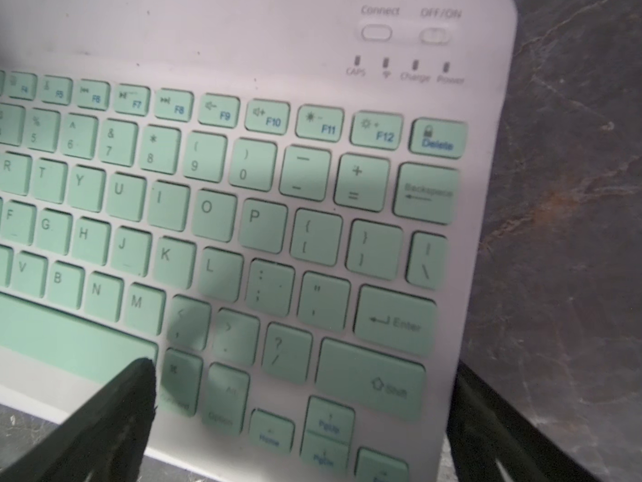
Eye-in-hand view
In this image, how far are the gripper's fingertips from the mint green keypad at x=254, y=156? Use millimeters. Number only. 68
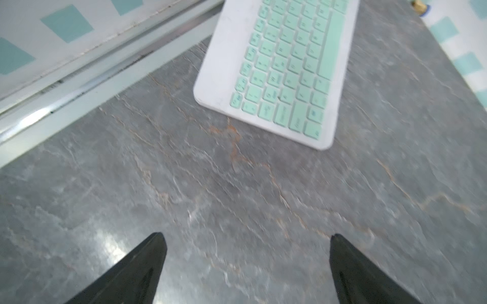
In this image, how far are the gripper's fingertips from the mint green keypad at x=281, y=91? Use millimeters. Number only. 149
